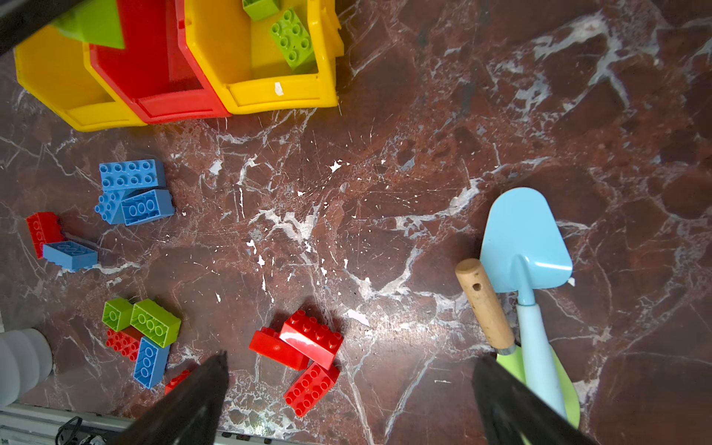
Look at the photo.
### At what distance from the camera does the lime green lego @ 157,323 appear?
A) 345mm
B) 228mm
C) 789mm
D) 522mm
A

### How long would the lime green lego @ 157,323 be if I held it up to a ruler?
A) 39mm
B) 75mm
B

### The yellow plastic bin @ 238,56 is how far from the camera?
A) 167mm
B) 263mm
B

